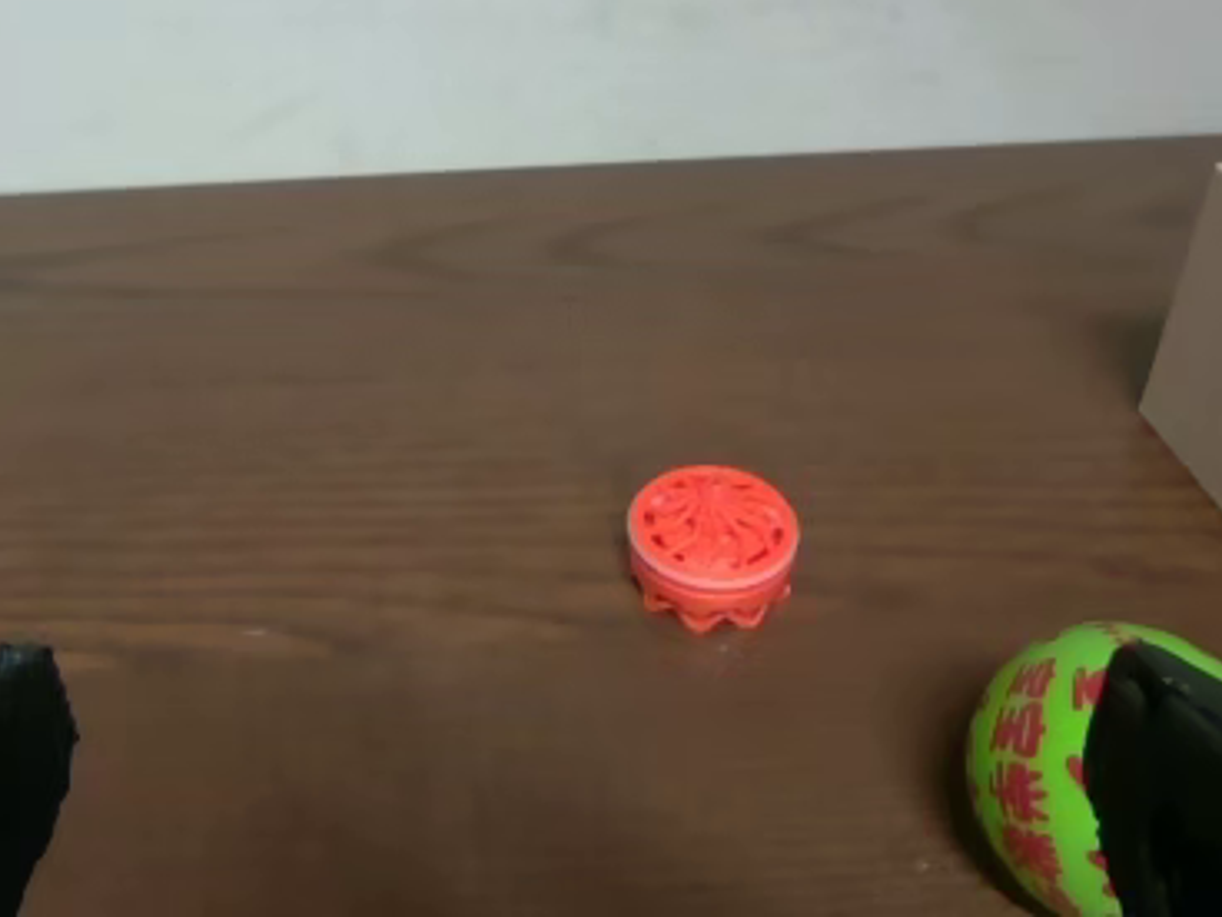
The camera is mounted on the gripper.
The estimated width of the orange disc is 4.9 cm.
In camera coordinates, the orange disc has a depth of 33.3 cm.
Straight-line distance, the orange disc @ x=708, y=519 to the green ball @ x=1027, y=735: 11.9 cm.
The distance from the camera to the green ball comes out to 23.1 cm.
